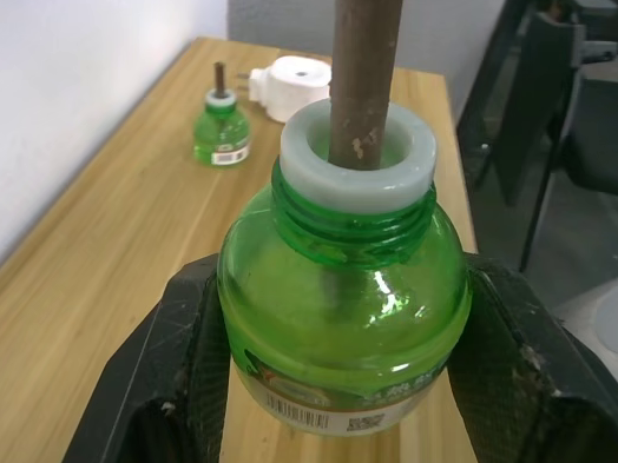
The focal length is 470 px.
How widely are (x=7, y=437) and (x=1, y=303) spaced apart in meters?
0.078

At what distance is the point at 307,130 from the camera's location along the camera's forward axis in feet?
0.214

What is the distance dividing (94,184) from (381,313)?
310 mm

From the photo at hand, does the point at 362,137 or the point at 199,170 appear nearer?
the point at 362,137

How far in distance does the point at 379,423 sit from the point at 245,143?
29.2cm

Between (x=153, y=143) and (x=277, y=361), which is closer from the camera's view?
(x=277, y=361)

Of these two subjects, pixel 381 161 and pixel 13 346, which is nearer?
pixel 381 161

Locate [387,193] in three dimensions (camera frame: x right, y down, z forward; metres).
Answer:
(0.010, -0.005, 0.059)

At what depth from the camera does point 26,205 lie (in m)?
0.283

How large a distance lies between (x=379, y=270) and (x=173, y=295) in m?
0.033

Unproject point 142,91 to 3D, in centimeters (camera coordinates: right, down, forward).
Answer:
(-15.2, -12.8, 41.4)

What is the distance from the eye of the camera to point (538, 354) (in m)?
0.063

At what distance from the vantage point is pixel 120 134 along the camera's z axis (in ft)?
1.224

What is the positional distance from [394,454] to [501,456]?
170 mm

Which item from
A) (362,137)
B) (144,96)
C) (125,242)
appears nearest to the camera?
(362,137)

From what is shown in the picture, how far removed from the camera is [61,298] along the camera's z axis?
0.257 m

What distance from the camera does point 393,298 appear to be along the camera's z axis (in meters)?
0.067

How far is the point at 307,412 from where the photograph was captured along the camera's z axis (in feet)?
0.243

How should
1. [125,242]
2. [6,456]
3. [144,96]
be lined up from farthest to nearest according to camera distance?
1. [144,96]
2. [125,242]
3. [6,456]

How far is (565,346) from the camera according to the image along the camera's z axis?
0.064m

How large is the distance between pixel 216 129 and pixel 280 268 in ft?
0.904

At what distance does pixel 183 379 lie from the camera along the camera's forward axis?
60 mm

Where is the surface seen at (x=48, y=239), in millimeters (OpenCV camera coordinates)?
(-164, 5, 285)
